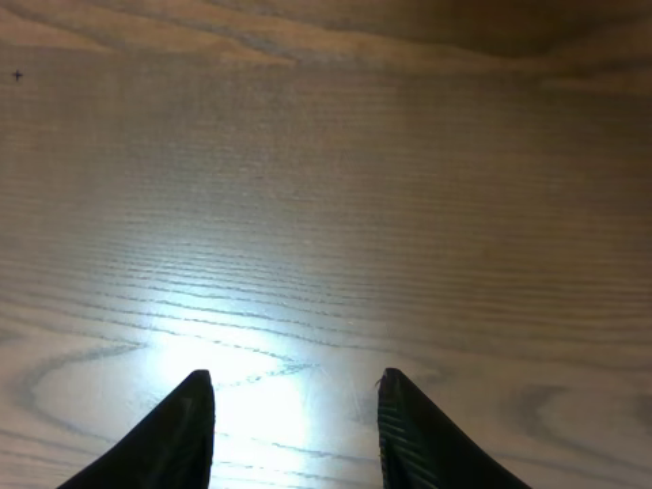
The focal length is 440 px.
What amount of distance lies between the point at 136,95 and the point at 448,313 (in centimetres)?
22.7

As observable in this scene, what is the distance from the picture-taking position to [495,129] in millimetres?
258

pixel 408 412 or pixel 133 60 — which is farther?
pixel 133 60

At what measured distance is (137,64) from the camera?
9.57 inches

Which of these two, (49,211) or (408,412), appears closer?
(408,412)

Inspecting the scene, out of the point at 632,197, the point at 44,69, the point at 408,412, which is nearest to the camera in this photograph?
the point at 408,412

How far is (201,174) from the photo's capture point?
256mm

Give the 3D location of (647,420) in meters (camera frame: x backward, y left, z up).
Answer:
(-0.296, -0.205, -0.113)

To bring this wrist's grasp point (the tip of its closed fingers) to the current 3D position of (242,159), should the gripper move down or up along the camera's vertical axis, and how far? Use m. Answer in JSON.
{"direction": "up", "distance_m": 0.084}

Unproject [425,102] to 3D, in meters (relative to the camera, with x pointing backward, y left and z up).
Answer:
(-0.253, -0.056, 0.080)

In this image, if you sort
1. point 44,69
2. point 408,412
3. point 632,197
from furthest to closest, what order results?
point 632,197
point 44,69
point 408,412

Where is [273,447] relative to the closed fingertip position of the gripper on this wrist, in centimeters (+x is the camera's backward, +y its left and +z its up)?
(-19.8, 2.8, -10.1)

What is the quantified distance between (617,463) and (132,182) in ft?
1.18

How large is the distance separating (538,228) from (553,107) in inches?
2.72

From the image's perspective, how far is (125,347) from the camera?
27.5 cm

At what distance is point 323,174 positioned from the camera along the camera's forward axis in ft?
0.85

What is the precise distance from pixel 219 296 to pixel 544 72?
22.8cm

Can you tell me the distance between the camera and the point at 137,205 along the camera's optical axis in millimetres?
258

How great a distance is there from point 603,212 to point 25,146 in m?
0.34

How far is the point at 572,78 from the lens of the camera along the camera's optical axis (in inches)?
10.00

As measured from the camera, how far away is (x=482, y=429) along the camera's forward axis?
0.965ft

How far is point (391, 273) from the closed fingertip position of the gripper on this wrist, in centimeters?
18.4

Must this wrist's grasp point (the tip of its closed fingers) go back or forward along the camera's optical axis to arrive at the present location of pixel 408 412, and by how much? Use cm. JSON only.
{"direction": "back", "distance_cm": 2.0}

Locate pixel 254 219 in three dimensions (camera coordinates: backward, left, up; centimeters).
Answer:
(-26.2, 4.3, 1.5)

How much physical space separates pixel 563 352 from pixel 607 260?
6.3 cm

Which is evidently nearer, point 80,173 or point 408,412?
point 408,412

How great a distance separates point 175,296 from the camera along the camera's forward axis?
270 millimetres
